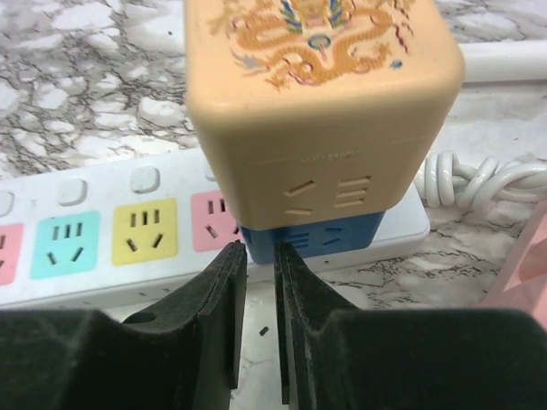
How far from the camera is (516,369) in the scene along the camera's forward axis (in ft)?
0.098

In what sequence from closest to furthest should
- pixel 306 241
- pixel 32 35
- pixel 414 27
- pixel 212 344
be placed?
1. pixel 414 27
2. pixel 212 344
3. pixel 306 241
4. pixel 32 35

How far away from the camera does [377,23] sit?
0.215 feet

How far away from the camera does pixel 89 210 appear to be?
19.1 centimetres

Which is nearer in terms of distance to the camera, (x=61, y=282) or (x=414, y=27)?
(x=414, y=27)

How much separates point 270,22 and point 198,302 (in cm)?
6.3

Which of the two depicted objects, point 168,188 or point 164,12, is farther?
point 164,12

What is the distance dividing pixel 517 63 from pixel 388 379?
275 mm

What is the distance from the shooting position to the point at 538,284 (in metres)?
0.107

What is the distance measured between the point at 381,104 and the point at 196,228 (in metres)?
0.136

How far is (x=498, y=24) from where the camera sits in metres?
0.280

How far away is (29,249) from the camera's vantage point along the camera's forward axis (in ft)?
0.599

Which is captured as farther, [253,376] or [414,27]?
[253,376]

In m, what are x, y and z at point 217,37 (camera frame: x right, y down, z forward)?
(-0.011, -0.032, 0.067)

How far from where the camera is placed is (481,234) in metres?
0.202

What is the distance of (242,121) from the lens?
6.2 cm

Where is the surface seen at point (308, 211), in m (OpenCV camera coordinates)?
(0.011, 0.002, 0.108)

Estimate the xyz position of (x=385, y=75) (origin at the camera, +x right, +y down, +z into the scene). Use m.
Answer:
(0.019, -0.022, 0.061)

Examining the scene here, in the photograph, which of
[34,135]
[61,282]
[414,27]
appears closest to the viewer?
[414,27]

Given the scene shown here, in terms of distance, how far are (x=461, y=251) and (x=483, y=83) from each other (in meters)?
0.134

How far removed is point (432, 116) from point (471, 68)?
0.693 feet

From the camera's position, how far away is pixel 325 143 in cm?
7.2

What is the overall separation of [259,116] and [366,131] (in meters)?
0.022
